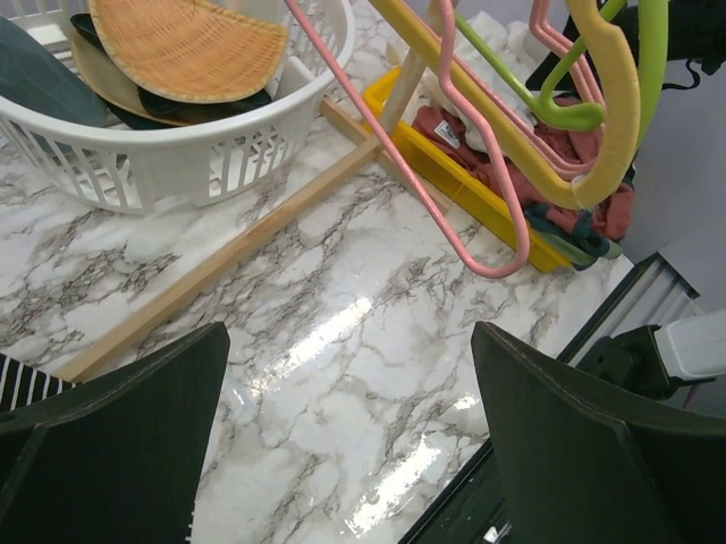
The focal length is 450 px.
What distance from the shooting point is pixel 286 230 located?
54.7cm

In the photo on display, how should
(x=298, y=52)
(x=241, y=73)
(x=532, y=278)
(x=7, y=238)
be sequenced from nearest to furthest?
(x=7, y=238) → (x=241, y=73) → (x=298, y=52) → (x=532, y=278)

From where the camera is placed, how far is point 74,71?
48.8 centimetres

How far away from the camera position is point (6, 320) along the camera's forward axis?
0.417 m

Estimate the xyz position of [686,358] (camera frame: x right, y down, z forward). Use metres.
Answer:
(0.303, 0.077, 0.414)

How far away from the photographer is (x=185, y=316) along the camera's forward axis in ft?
1.533

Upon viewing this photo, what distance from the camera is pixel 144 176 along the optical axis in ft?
1.379

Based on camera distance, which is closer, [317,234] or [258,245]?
[258,245]

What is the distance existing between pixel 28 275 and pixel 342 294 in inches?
12.70

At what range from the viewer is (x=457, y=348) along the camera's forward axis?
544 mm

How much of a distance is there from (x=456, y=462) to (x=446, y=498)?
0.038m

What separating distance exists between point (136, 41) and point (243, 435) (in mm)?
450

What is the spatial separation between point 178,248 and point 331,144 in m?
0.261

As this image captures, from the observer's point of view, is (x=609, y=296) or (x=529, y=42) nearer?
(x=609, y=296)

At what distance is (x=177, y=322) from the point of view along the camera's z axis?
1.516 feet

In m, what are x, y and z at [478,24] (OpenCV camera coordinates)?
(0.161, -0.364, 0.633)

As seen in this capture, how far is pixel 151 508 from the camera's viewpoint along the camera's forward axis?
9.8 centimetres
